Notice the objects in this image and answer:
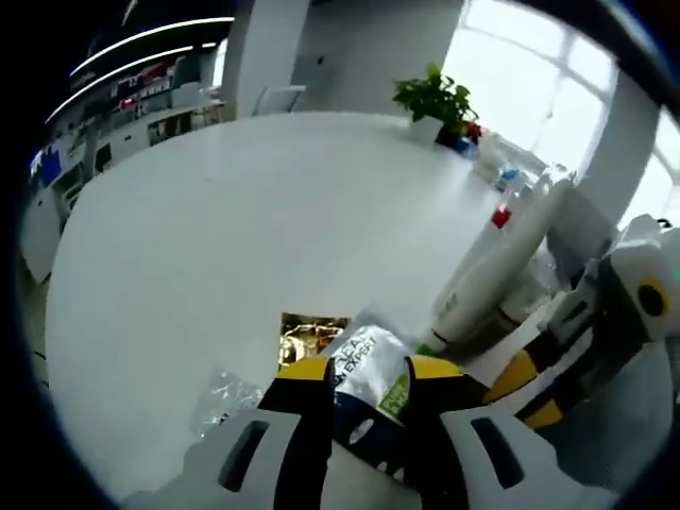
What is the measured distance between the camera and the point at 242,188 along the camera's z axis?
0.332 meters

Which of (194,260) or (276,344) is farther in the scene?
(194,260)

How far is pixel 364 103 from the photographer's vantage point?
214.1cm

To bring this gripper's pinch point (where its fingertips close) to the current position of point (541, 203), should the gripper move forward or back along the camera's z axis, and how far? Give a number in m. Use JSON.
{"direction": "back", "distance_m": 0.031}

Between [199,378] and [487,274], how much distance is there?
231mm

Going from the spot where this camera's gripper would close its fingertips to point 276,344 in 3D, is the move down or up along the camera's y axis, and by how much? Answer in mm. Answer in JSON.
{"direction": "down", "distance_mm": 21}

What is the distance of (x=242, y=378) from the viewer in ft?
0.476

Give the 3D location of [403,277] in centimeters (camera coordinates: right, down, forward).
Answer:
(4.9, 1.9, 26.0)

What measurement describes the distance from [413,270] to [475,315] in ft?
0.436

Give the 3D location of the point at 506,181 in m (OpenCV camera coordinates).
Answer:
(0.575, -0.319, 0.720)

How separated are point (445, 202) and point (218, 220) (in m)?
0.423

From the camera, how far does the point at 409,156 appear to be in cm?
64.1

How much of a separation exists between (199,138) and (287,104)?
0.689m

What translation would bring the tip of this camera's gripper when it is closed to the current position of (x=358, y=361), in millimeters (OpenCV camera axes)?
(0, 35, 53)

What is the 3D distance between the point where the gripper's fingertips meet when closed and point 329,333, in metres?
0.075

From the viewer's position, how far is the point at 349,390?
158 mm

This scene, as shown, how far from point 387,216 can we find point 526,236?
258mm

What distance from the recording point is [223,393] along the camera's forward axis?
0.430 feet

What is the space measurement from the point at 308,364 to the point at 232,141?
66.4cm

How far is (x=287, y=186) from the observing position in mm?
358

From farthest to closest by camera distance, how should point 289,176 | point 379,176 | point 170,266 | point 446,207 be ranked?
point 379,176, point 446,207, point 289,176, point 170,266

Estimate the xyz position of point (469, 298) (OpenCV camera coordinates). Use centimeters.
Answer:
(7.4, 2.5, 14.1)

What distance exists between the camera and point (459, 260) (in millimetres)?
306

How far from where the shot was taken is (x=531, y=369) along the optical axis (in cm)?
10.6

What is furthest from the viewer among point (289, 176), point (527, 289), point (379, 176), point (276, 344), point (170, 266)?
point (379, 176)

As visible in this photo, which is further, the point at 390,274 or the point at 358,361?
the point at 390,274

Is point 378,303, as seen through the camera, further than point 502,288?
Yes
